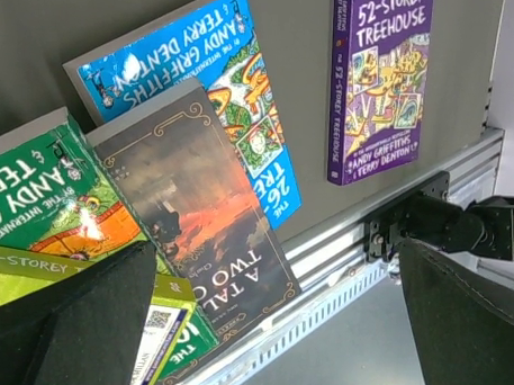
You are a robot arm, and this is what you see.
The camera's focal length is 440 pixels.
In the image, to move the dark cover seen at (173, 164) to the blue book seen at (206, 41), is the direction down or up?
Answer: up
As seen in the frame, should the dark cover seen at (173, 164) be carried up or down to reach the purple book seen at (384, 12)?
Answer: up
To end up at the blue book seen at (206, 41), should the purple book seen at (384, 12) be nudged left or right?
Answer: left
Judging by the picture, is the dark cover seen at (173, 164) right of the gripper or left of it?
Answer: left
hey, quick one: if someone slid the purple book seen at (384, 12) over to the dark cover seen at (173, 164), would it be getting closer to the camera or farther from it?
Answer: closer
